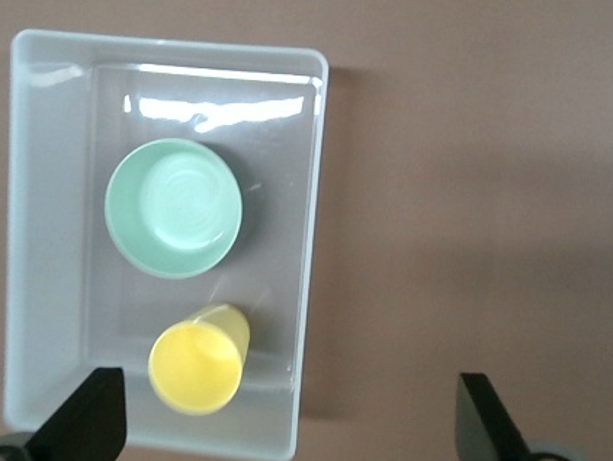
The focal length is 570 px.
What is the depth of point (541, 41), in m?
0.494
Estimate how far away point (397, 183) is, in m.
0.515
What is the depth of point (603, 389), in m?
0.520
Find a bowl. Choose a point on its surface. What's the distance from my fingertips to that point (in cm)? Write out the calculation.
Where the fingertips would meet: at (293, 404), depth ~ 16.4 cm
Bowl: at (173, 208), depth ~ 53.4 cm
Forward = object depth - fingertip depth = 53.4 - 16.4 = 37.0 cm
Right of the fingertips ~ -13.7 cm
Down from the fingertips ~ -4.5 cm
Total distance = sqrt(forward**2 + right**2 + down**2) = sqrt(37.0**2 + (-13.7)**2 + (-4.5)**2) = 39.7 cm
